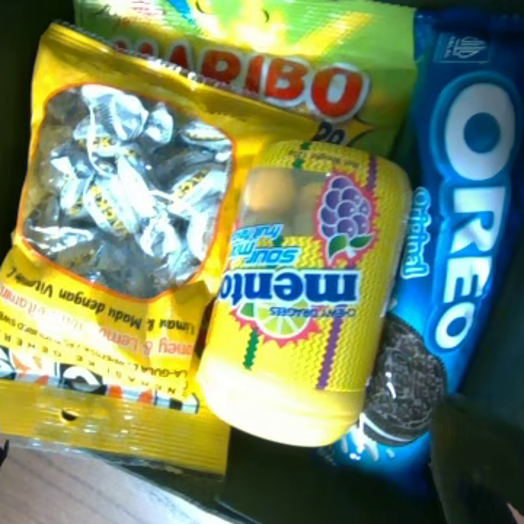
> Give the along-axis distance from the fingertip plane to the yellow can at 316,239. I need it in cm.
5.7 centimetres.
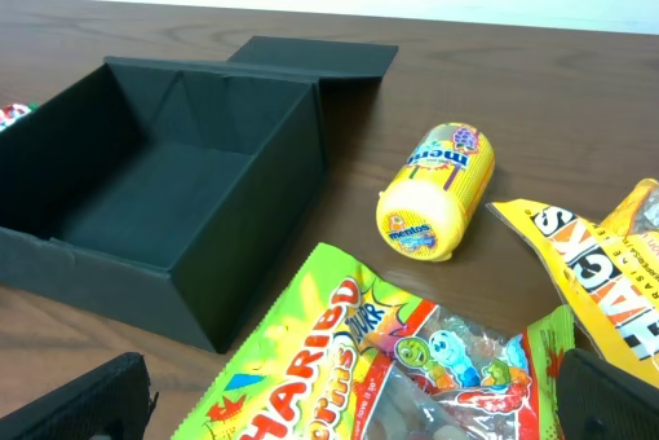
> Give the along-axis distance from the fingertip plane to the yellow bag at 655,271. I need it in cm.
10.3 centimetres.
